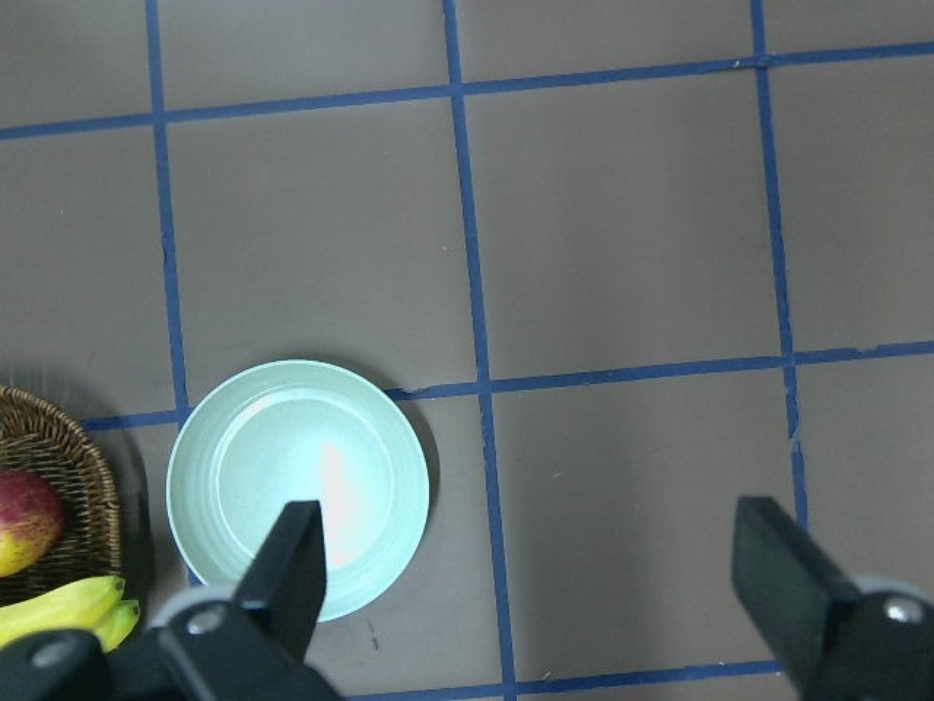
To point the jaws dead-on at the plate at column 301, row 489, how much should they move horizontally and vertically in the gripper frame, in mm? left by 157 millimetres, down by 145 millimetres
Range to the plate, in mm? 529 millimetres
